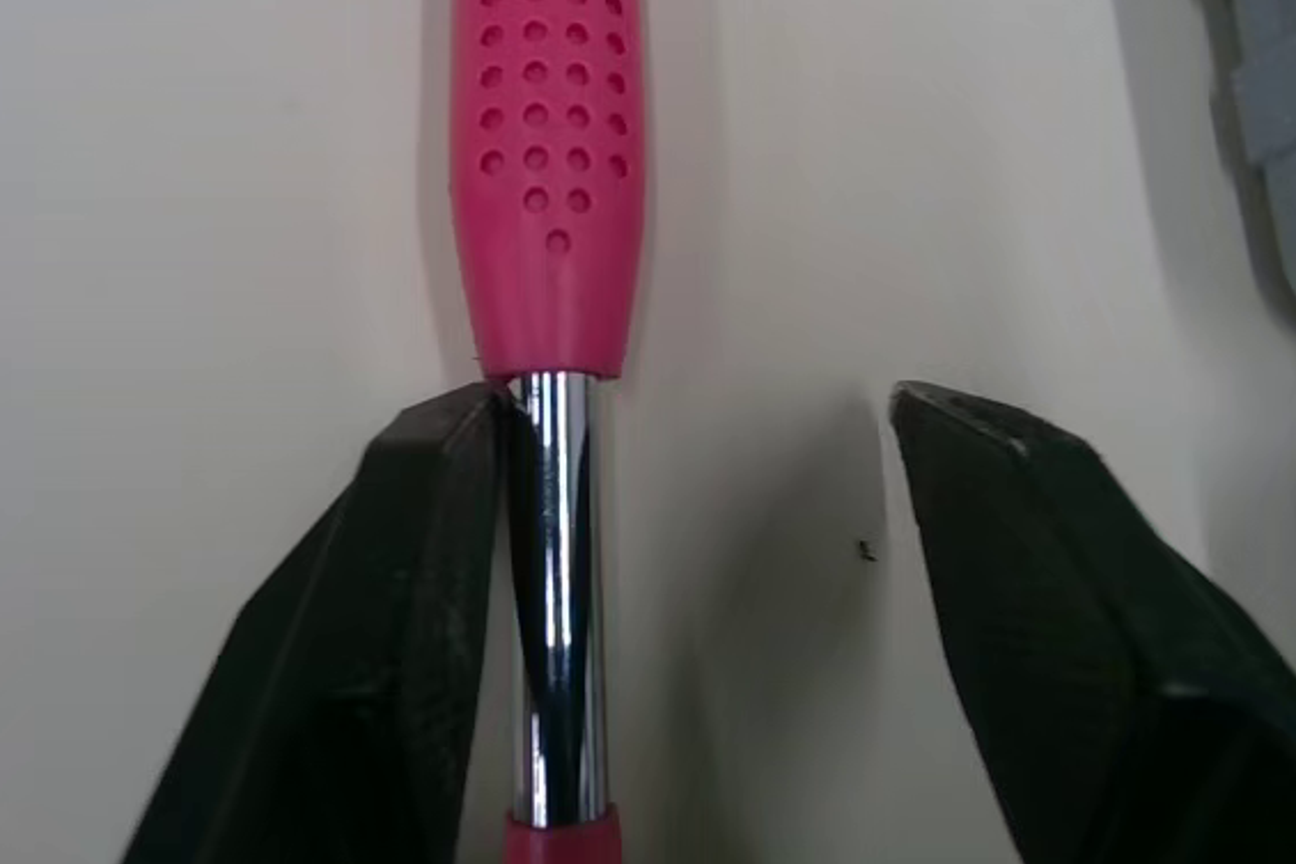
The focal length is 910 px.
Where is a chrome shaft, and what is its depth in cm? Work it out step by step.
Position in the image: (553, 450)
Endpoints: (553, 374), (561, 823)
Apparent size = √((561 - 553)² + (823 - 374)²) = 449 px
Physical size ≈ 4.6 cm
Distance from the camera = focal length · physical size / apparent size = 910 · 4.6 / 449 = 9.3 cm
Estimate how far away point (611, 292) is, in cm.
9.9
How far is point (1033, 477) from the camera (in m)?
0.071
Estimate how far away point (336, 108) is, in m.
0.104
